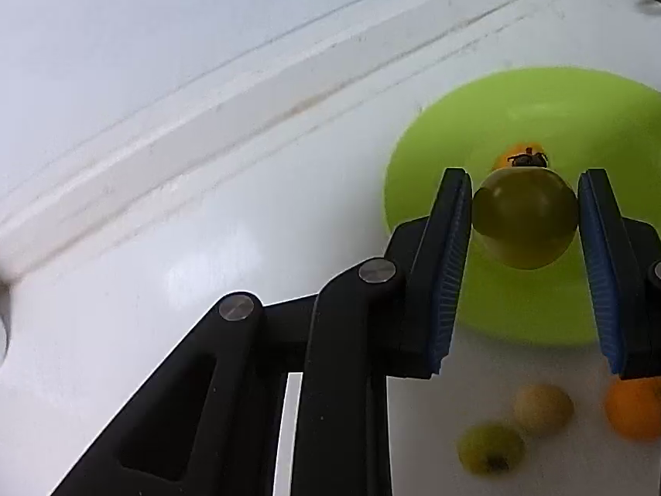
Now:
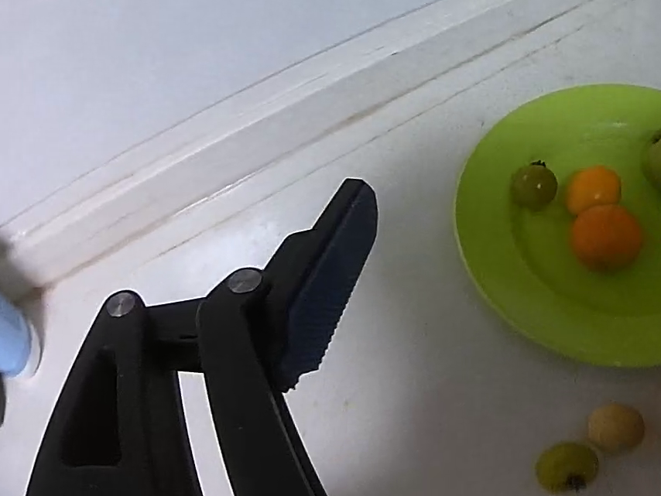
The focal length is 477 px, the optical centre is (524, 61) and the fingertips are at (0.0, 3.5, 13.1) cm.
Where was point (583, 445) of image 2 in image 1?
[507, 427]
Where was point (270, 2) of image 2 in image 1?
out of view
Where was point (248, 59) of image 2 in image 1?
[198, 50]
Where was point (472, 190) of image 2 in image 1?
[404, 177]
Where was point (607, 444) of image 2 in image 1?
[532, 426]
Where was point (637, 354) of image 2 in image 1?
[563, 332]
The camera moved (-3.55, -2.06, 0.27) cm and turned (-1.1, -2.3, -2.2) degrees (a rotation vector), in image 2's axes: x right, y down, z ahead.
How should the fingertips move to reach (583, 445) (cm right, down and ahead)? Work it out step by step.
Match in image 1: (507, 427)
Lens distortion: too large to triangulate
Estimated depth ≈ 16.9 cm
Right of the camera ≈ 2.8 cm
Down from the camera ≈ 18.1 cm
Offset = (right, down, depth) - fingertips = (2.8, 18.1, 16.9) - (0.0, 3.5, 13.1) = (2.8, 14.6, 3.8) cm
Would the fingertips close on that exact spot? no
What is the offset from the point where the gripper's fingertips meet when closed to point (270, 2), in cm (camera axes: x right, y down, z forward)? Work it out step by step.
Match in image 1: out of view, so can't triangulate
Estimated depth ≈ 29.1 cm
Right of the camera ≈ -17.3 cm
Down from the camera ≈ -4.0 cm
Offset = (right, down, depth) - fingertips = (-17.3, -4.0, 29.1) - (0.0, 3.5, 13.1) = (-17.3, -7.5, 16.0) cm
Would the fingertips close on that exact spot? no
